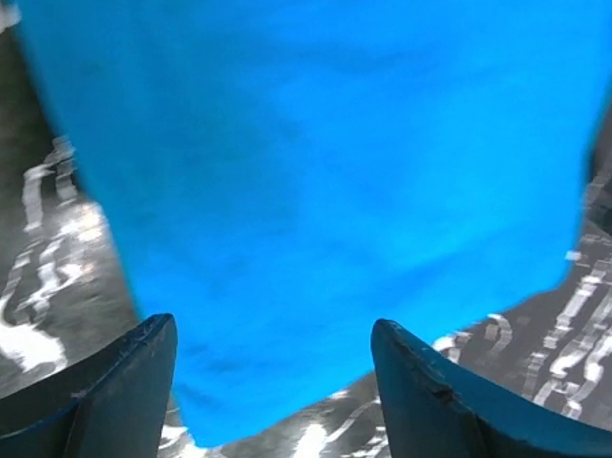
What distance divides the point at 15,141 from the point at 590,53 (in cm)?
21.2

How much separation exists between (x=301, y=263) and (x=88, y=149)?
0.264ft

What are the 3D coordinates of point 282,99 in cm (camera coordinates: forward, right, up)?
(16.3, -0.7, 3.9)

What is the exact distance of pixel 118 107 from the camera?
146 mm

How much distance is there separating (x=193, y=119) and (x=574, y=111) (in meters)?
0.161

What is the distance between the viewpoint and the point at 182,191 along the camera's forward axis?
16.0cm

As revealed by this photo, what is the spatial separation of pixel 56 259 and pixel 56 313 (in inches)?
0.89

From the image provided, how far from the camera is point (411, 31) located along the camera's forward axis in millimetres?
176

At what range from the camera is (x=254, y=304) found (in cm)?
18.6

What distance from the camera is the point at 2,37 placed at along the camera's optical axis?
143 mm

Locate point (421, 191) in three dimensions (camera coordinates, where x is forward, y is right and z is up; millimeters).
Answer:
(204, 43, 14)

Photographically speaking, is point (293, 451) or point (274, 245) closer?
point (274, 245)

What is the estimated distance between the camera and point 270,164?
169mm

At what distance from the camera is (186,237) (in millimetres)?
166

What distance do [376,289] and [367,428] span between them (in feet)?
0.437

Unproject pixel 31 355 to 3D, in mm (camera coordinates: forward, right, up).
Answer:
(188, -102, -47)

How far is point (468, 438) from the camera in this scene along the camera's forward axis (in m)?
0.076

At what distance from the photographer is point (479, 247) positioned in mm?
237

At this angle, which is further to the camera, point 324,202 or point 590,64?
point 590,64

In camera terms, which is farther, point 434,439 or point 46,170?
point 46,170

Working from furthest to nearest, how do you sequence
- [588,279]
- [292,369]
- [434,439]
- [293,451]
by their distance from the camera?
[588,279]
[293,451]
[292,369]
[434,439]

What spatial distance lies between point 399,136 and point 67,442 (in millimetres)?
148

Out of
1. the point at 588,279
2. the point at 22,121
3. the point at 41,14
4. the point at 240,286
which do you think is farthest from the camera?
the point at 588,279
